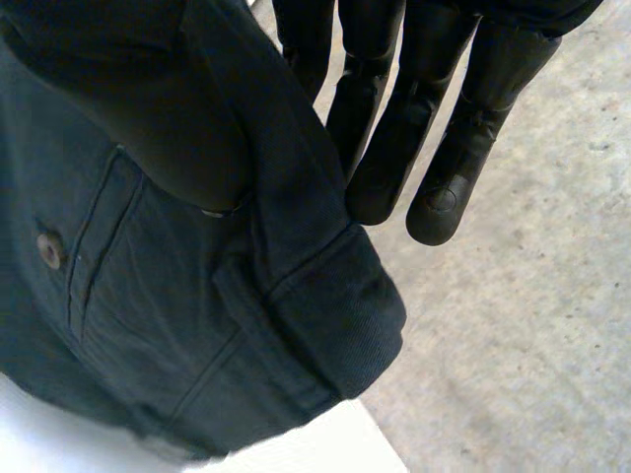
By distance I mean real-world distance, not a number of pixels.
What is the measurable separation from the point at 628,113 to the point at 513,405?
46.5cm

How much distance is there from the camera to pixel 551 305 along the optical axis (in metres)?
0.583

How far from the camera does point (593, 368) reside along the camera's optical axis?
21.74 inches

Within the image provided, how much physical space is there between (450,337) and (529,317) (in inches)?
4.96

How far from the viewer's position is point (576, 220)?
576 mm

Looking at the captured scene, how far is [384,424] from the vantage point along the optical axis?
0.691m

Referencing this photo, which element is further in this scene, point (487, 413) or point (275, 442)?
point (487, 413)

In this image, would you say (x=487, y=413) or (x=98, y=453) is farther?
(x=487, y=413)

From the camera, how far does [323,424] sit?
589 millimetres

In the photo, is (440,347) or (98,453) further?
(440,347)

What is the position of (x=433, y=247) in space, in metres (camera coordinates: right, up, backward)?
(0.210, -0.025, -0.674)

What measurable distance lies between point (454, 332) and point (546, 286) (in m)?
0.159

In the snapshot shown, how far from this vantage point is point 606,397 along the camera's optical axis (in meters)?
0.543

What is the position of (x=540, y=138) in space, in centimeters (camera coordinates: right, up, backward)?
(36.1, 15.0, -60.8)

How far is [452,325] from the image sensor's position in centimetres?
64.9

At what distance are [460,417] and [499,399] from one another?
0.227 ft

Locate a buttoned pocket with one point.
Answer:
(197,276)

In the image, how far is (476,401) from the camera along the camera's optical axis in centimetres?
62.1
